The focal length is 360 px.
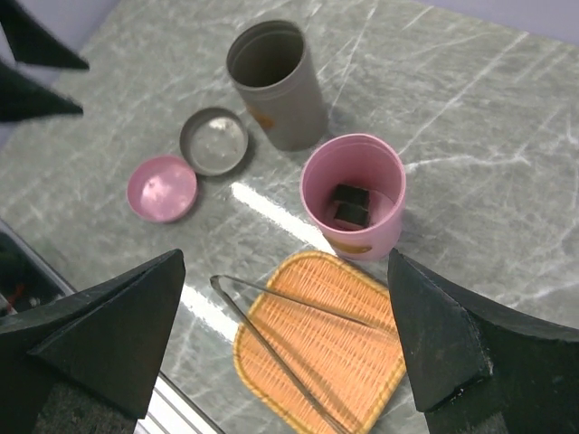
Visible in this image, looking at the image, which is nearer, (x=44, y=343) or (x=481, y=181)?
(x=44, y=343)

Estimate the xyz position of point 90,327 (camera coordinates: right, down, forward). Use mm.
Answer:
(-49, 27, 84)

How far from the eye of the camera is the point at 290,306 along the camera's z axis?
47.2cm

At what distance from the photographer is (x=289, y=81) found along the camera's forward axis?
1.359 ft

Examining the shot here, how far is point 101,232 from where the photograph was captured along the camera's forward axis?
0.598m

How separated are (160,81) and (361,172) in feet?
1.493

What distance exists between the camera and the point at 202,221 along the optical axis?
1.828ft

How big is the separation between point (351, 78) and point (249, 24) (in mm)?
240

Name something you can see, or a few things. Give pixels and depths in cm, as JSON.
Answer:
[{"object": "tray", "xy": [353, 363], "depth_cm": 43.4}]

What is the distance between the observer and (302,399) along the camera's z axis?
0.432m

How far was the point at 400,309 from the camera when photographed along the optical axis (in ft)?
0.424

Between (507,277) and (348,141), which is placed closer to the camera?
(348,141)

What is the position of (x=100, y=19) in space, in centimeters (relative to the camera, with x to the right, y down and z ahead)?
(-43.8, -43.9, 78.7)

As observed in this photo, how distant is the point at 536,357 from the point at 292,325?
0.430 m

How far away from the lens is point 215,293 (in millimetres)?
516

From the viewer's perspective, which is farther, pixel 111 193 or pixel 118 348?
pixel 111 193

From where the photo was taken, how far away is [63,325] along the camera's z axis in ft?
0.246

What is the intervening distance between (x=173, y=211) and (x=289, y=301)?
0.243 m
